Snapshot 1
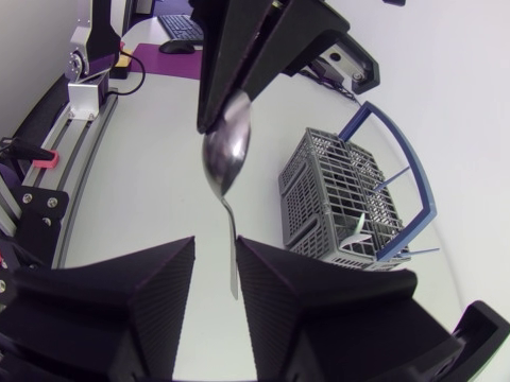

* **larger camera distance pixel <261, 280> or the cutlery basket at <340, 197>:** The cutlery basket at <340, 197>.
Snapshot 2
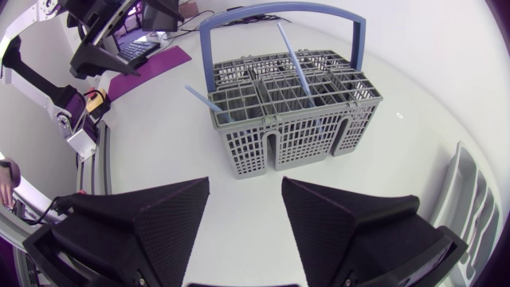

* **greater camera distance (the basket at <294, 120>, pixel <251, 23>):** Pixel <251, 23>.
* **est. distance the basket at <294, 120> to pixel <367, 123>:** 5 in.
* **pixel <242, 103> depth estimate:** 8 in.
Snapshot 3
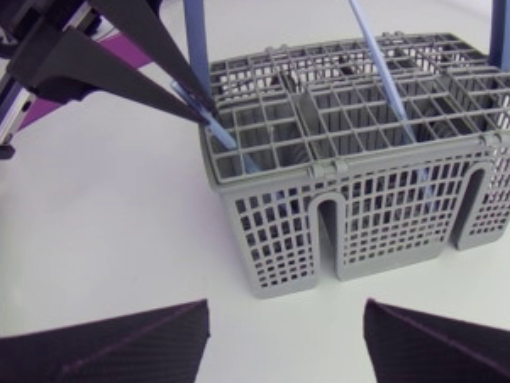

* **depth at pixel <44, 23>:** 6 in.
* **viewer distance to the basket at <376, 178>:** 8 in.
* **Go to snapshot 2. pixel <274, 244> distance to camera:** 8 in.
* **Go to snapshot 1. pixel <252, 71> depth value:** 3 in.
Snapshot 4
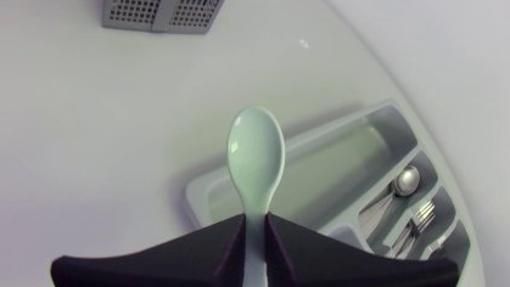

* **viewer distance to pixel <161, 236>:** 8 in.
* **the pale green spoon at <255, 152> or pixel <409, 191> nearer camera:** The pale green spoon at <255, 152>.
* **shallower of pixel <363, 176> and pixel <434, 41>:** Pixel <363, 176>.
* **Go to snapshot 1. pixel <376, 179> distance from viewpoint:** 14 in.
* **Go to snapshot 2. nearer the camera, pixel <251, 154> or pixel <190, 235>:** Pixel <190, 235>.
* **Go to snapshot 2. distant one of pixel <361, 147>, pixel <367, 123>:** Pixel <361, 147>.
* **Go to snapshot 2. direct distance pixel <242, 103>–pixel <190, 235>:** 6 in.
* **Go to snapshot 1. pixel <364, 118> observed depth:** 14 in.
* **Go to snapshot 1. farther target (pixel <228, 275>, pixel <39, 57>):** Pixel <39, 57>.
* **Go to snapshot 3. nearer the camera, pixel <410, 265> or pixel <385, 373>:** Pixel <385, 373>.
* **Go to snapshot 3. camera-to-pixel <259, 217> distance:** 9 in.
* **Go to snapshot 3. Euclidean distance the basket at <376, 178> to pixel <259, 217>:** 3 in.
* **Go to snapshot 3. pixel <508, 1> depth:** 7 in.
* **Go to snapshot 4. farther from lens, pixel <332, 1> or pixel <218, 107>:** Pixel <332, 1>.
